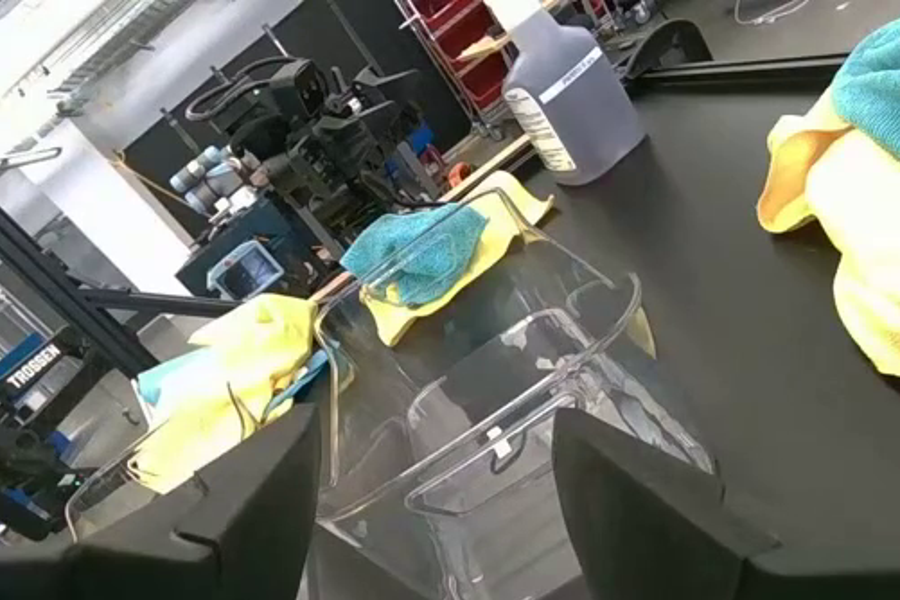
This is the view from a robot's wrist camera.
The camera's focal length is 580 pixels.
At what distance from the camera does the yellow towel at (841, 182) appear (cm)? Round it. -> 30 centimetres
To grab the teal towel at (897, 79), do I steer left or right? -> right
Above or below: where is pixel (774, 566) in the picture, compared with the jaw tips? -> below
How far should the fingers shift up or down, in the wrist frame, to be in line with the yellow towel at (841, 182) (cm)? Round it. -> up 2 centimetres
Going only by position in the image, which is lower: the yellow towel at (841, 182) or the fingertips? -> the fingertips
